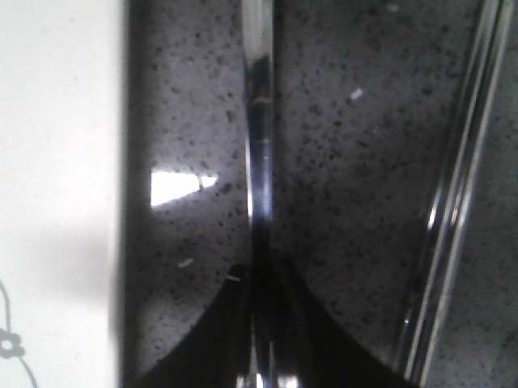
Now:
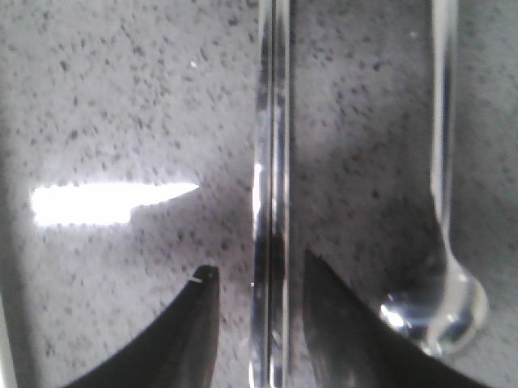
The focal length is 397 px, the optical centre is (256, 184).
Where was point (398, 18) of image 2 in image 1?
out of view
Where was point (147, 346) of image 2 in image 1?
on the gripper
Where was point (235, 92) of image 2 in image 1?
[411, 163]
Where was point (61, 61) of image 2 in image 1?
[229, 109]
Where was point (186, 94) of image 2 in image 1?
[358, 159]
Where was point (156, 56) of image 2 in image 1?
[333, 116]
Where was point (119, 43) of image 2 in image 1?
[295, 97]
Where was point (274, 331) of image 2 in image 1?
out of view
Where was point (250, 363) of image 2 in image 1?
out of view
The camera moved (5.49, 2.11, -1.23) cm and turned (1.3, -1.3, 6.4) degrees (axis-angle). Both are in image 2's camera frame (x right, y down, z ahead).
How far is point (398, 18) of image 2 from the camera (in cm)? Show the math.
In image 1: out of view, so can't triangulate
Depth by eye ≈ 12.6 cm
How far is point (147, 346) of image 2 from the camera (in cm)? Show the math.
In image 1: it moves with the camera, so can't triangulate
Depth by eye ≈ 7.4 cm
